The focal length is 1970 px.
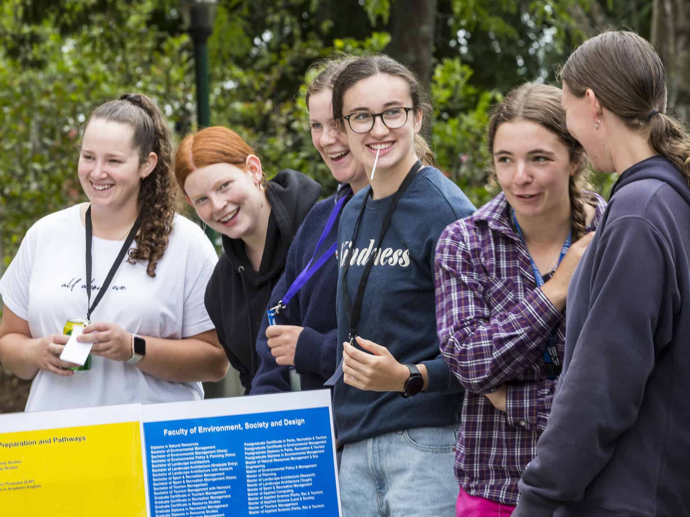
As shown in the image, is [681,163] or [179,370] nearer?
[681,163]

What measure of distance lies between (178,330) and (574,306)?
2.44m

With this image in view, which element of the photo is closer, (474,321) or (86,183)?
(474,321)

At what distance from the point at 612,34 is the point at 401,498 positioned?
4.27 feet

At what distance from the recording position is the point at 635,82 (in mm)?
4204

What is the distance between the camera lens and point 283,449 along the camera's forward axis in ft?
15.2

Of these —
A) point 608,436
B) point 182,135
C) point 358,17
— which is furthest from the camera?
point 358,17

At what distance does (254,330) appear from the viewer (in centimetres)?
612

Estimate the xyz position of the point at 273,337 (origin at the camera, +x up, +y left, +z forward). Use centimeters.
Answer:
(-22, 20, 545)

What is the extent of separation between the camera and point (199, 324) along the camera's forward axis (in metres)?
6.40

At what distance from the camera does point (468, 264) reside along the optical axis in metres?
4.74

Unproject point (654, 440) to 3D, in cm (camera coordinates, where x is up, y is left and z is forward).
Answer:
(-37, -63, 400)

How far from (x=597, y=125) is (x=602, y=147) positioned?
0.16 ft

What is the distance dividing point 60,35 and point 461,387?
39.6ft

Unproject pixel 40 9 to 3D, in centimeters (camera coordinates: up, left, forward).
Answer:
(197, 240, 1557)

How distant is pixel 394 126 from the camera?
5145 mm

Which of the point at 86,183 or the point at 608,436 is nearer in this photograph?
the point at 608,436

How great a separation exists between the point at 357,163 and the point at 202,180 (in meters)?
0.52

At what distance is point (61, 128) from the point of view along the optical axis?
19.4 metres

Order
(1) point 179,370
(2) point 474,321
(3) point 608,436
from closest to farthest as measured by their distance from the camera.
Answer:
(3) point 608,436
(2) point 474,321
(1) point 179,370

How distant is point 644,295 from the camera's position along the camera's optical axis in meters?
3.89

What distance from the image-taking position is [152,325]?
6198mm

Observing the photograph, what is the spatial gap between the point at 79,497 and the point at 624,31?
1.64m
